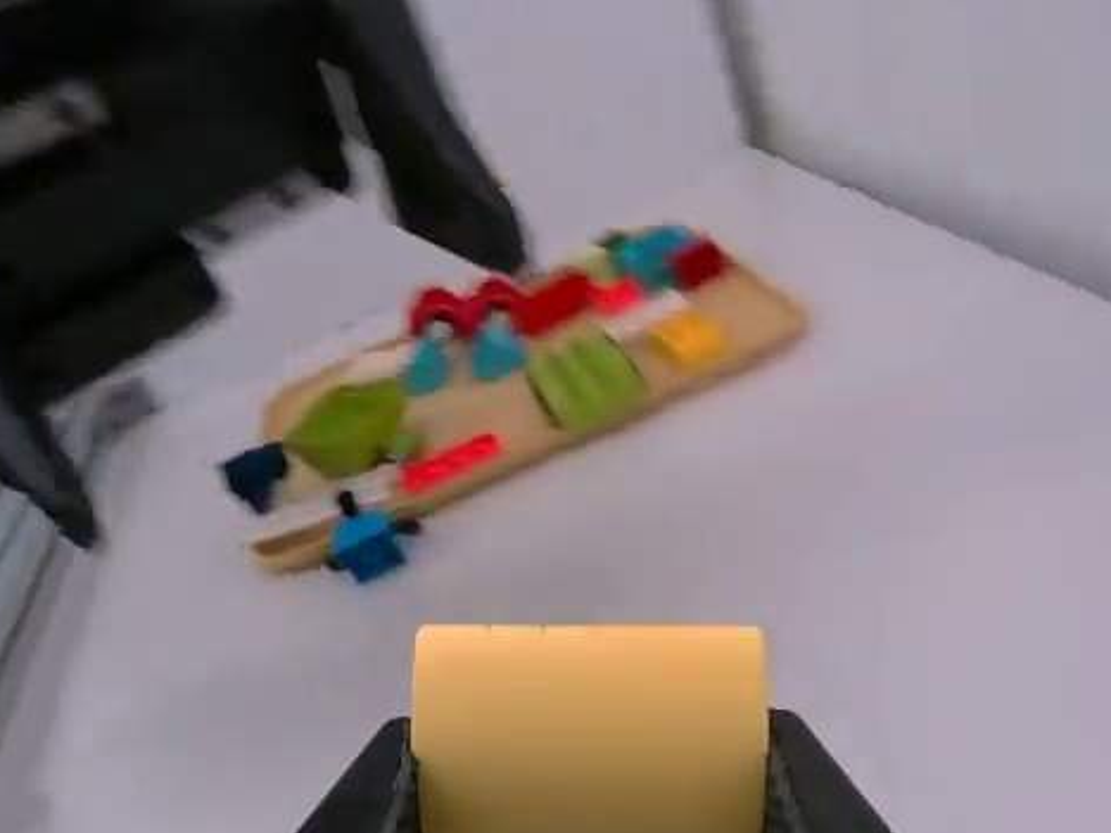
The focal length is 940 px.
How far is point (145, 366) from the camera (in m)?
0.84
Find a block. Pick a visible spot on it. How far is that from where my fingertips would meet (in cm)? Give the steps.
Where the fingertips would meet: pixel (596, 767), depth ≈ 9.5 cm
Block: pixel (689, 338), depth ≈ 59.6 cm
Ahead = object depth − fingertip depth = 59.6 − 9.5 = 50.1 cm
Right of the fingertips ≈ 6.3 cm
Down from the fingertips ≈ -9.1 cm
Total distance = √(ahead² + right² + down²) = √(50.1² + 6.3² + (-9.1)²) = 51.3 cm
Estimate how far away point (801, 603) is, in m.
0.40
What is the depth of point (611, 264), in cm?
73.5
